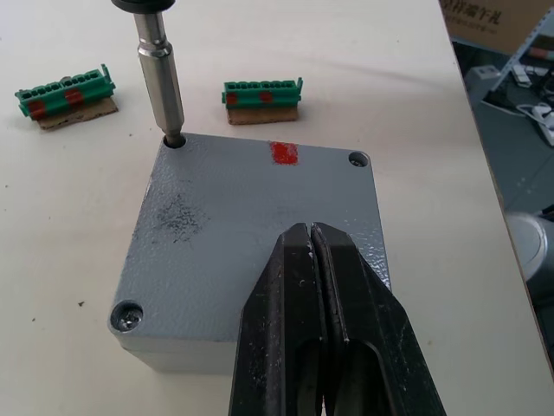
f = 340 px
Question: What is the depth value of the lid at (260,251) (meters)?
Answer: Looks like 0.101 meters.

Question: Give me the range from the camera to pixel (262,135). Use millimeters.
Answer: Estimated at 205 millimeters.

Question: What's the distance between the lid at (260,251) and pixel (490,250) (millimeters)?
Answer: That's roughly 146 millimeters.

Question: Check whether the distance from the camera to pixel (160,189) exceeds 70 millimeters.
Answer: yes

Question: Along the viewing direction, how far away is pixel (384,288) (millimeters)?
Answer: It's 69 millimeters away.

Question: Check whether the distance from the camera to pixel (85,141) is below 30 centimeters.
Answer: yes

